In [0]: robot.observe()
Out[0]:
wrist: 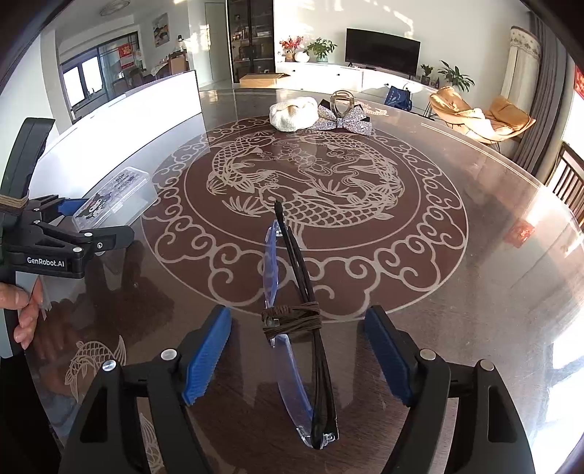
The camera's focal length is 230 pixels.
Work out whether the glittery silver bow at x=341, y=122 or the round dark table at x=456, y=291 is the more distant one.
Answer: glittery silver bow
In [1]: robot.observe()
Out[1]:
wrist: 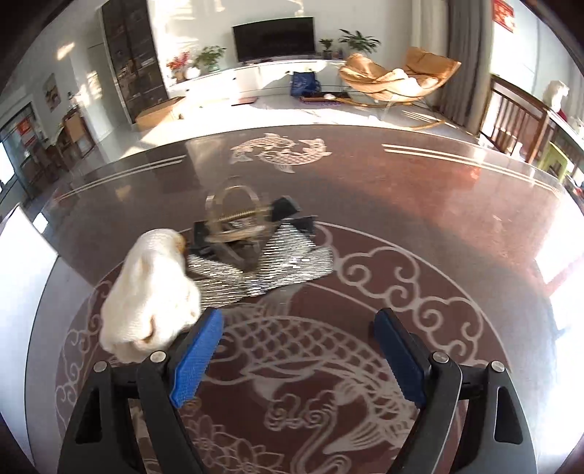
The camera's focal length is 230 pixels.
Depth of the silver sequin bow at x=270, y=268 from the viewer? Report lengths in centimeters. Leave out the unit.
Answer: 12
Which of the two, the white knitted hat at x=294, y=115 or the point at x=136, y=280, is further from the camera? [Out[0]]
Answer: white knitted hat at x=294, y=115
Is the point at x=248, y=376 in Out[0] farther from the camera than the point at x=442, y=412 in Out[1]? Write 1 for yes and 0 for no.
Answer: 1
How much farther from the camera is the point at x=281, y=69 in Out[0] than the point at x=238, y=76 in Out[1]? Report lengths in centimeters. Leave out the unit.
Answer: 43
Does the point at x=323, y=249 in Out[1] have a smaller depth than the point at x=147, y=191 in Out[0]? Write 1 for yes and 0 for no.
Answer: 1
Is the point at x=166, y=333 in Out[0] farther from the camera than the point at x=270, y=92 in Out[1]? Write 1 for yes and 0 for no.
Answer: 0
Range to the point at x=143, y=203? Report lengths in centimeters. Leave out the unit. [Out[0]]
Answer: 18
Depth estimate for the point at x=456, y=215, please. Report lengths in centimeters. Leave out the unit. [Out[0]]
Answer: 18
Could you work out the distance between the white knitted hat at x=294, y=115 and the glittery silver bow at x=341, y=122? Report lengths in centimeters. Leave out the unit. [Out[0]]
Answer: 7
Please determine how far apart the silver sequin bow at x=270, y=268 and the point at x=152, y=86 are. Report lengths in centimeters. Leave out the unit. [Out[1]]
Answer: 340
